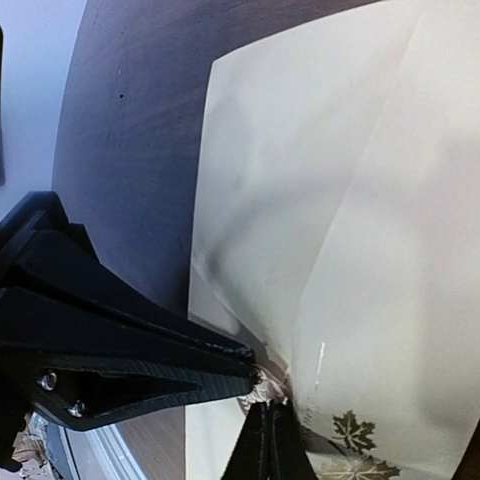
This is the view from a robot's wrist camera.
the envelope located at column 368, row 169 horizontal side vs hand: Right
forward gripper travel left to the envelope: 0.4 inches
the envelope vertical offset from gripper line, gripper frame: Up: 2.8 inches
